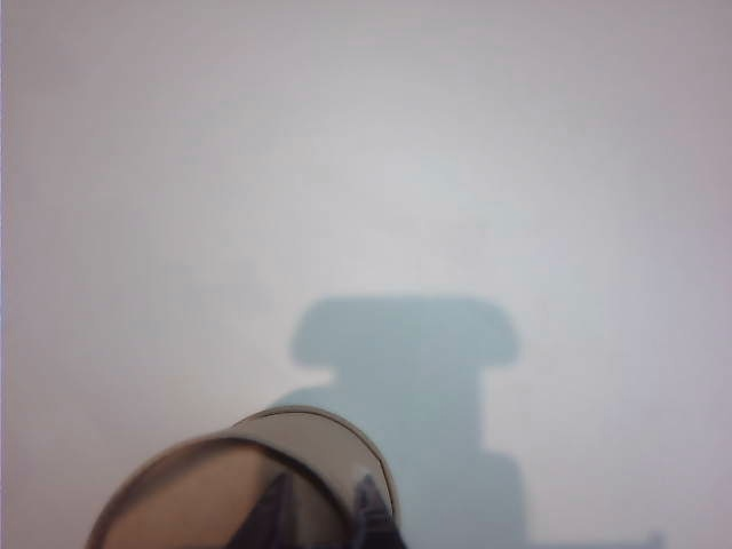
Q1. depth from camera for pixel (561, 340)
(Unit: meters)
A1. 0.205 meters or so.

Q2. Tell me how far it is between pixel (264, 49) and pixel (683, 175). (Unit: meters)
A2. Estimated: 0.196 meters.

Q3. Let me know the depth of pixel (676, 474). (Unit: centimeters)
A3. That's 19.0 centimeters.

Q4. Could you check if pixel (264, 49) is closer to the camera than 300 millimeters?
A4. Yes.

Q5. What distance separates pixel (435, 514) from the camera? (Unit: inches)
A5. Close to 7.3 inches.

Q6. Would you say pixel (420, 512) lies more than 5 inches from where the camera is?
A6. Yes.

